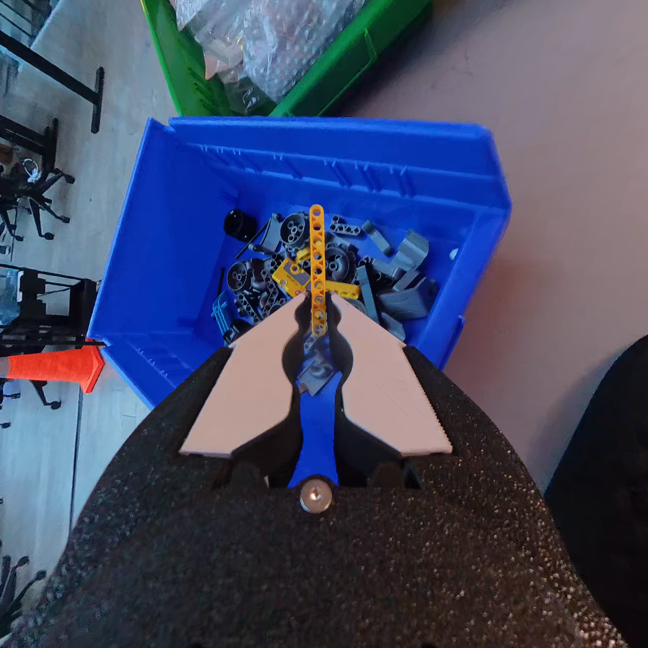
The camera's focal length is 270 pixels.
I need to know which is nearer the camera, the orange cone seen at (52, 365) or the green bin seen at (336, 80). Use a full sentence.
Looking at the orange cone seen at (52, 365) and the green bin seen at (336, 80), the camera sits closer to the green bin.
The surface at (39, 189) or the blue bin seen at (168, 217): which one is farther away from the camera? Use a full sentence.
When the surface at (39, 189) and the blue bin seen at (168, 217) are compared by camera distance, the farther is the surface at (39, 189).
Camera-to-surface at (547, 195) range? Use a full sentence.
In camera coordinates, the surface at (547, 195) has a depth of 17.7 centimeters.
Let me know the depth of the surface at (55, 139). Tell me briefly.
The surface at (55, 139) sits 282.4 centimeters from the camera.
The surface at (65, 355): less than 440 centimeters from camera?
Yes.
I'd like the distance from the camera to the surface at (38, 189). Use a full sentence.
From the viewpoint of this photo, the surface at (38, 189) is 239.0 centimeters away.
Depth estimate for the surface at (349, 130), please. Tell me briefly.
The surface at (349, 130) is at a depth of 13.9 centimeters.
